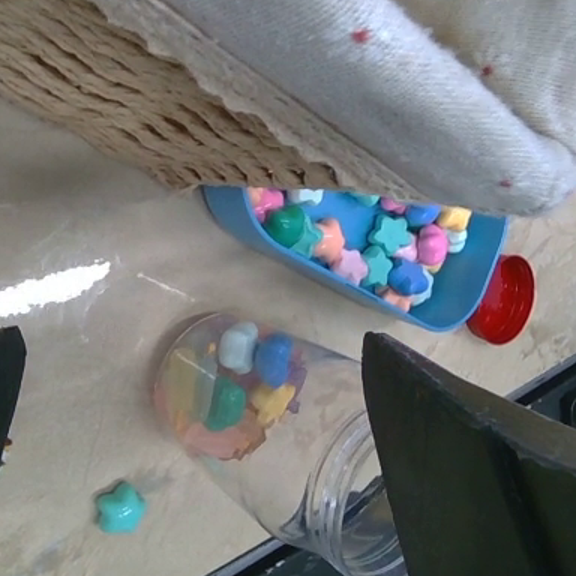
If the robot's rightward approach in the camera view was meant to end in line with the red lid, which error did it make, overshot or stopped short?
Stopped short.
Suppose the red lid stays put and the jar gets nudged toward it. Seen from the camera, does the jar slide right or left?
Right.
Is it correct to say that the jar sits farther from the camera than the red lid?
No.
